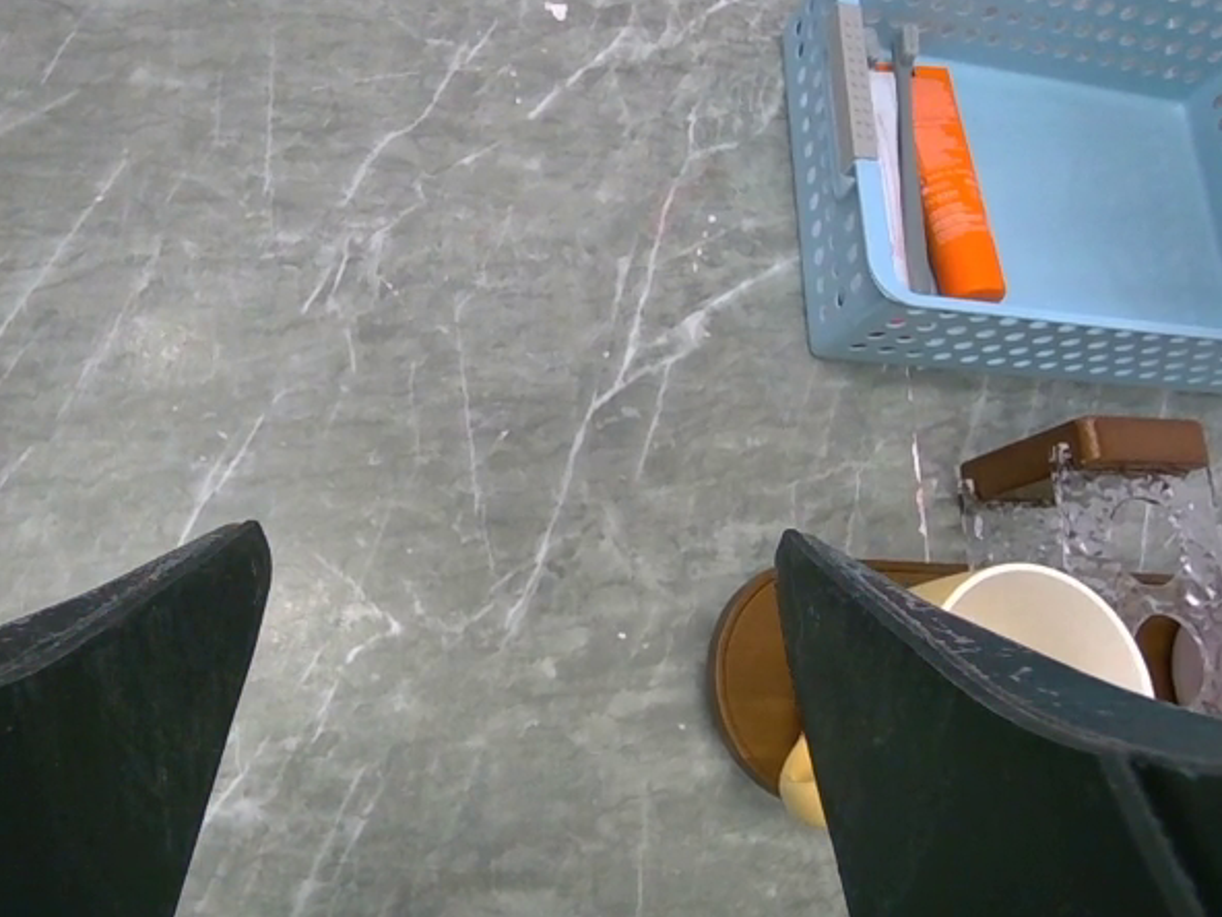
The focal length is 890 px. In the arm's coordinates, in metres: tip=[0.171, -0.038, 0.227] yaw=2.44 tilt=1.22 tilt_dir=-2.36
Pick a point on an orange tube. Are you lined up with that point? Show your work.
Orange tube: at (960, 240)
Where the gripper would land if lowered straight down: (405, 654)
Offset right in the picture ≈ 0.255 m
Offset up in the picture ≈ 0.204 m
Picture right, in the arm's axes = (cos(yaw), sin(yaw)) = (cos(2.44), sin(2.44)) = (-0.764, 0.645)
Picture up, in the arm's axes = (-sin(yaw), cos(yaw)) = (-0.645, -0.764)
Move = offset right × picture right + offset up × picture up = 0.255 × (-0.764, 0.645) + 0.204 × (-0.645, -0.764) = (-0.326, 0.009) m
Target = tip + move = (0.171, -0.038) + (-0.326, 0.009) = (-0.155, -0.029) m
Length of the move = √((-0.326)² + 0.009²) = 0.326 m
Lined up (within 0.02 m)? 0.326 ≥ 0.02, so no
